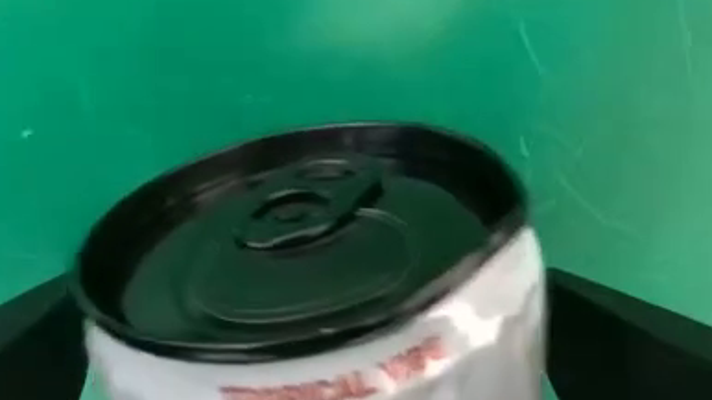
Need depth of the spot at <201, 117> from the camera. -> 100mm
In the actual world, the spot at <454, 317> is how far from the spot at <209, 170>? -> 50mm
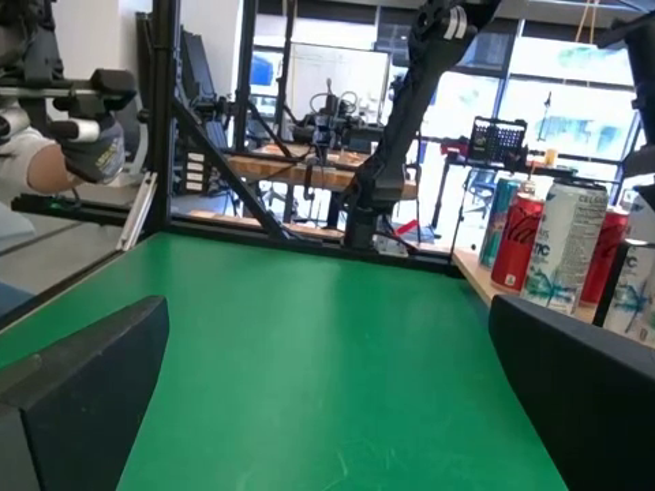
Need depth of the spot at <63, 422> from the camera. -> 62mm
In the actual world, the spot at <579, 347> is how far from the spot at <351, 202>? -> 706mm
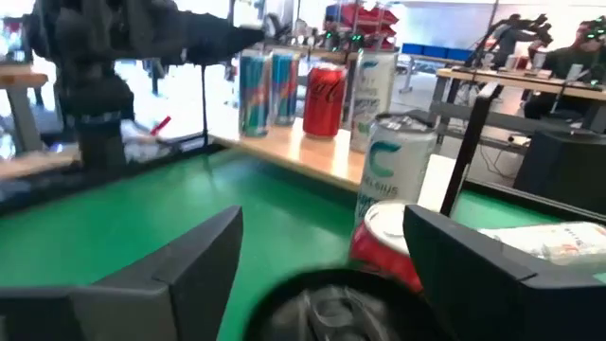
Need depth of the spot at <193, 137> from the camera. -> 583mm
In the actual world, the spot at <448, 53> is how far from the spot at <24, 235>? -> 3656mm
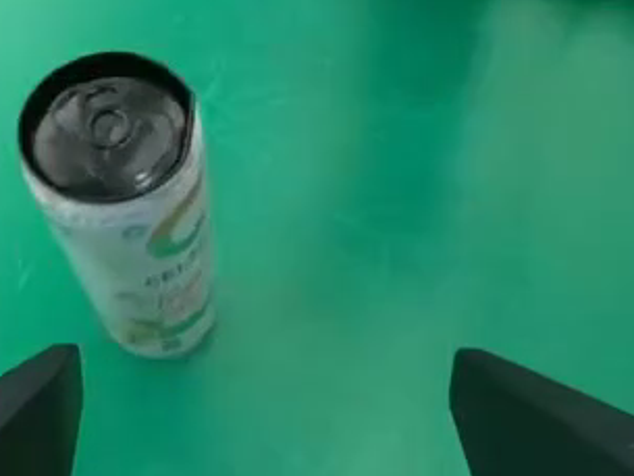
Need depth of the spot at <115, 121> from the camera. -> 198mm
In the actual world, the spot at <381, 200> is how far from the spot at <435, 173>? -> 36mm
